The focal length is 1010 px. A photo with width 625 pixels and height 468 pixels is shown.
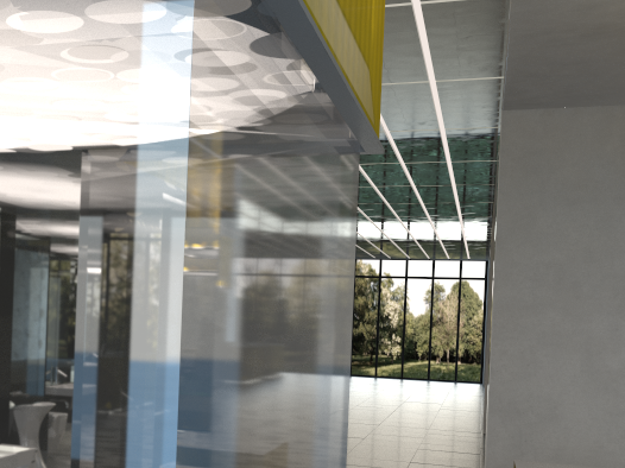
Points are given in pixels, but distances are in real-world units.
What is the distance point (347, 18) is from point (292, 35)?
1358mm

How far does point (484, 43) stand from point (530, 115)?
1.52 metres

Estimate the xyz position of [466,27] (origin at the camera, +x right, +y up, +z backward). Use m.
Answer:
(1.56, 2.22, -12.42)

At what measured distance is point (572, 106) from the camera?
1410cm

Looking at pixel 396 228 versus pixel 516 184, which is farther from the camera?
pixel 396 228

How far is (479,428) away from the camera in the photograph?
28807mm

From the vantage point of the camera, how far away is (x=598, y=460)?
1374 cm

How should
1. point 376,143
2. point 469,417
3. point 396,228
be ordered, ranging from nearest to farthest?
point 376,143 < point 469,417 < point 396,228

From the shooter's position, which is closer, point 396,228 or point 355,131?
point 355,131

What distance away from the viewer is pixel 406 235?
39.7 m

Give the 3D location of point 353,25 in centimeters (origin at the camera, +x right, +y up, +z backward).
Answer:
(20, 119, -632)

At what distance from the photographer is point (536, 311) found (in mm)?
13998

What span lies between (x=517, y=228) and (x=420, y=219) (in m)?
19.5

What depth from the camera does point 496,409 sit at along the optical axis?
13954 mm

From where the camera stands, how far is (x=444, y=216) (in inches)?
1295

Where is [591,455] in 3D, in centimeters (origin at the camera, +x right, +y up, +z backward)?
(324, -275, -1376)

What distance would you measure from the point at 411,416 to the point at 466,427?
2.62 m

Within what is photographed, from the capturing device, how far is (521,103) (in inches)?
547

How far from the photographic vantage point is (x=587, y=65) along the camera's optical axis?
12031 millimetres

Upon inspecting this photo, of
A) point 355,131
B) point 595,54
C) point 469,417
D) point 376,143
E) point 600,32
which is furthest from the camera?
point 469,417

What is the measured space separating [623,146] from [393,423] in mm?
15812

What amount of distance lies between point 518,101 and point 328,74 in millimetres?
8586

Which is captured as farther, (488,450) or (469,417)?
(469,417)
